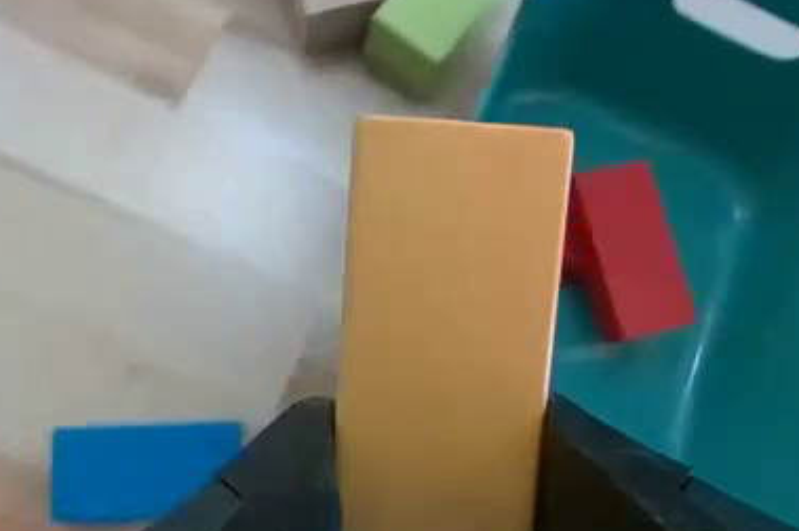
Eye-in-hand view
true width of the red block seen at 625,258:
1.3 inches.
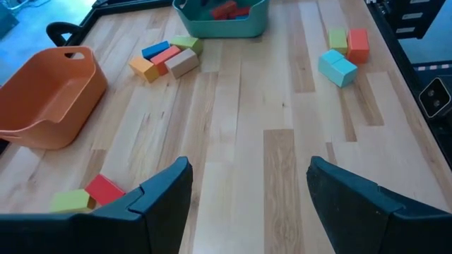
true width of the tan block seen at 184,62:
1.5 inches.
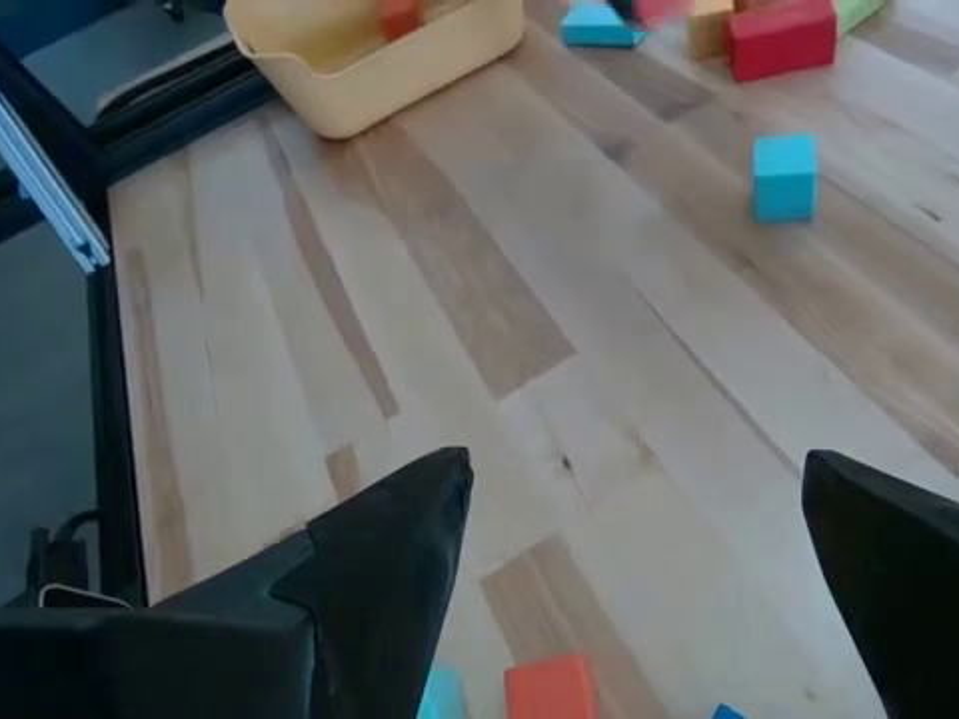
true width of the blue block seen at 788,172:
1.2 inches.
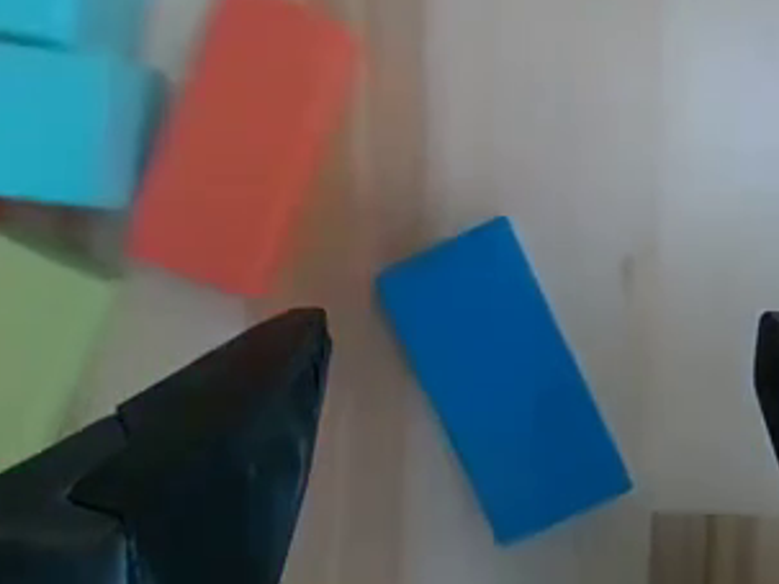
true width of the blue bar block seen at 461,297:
1.2 inches.
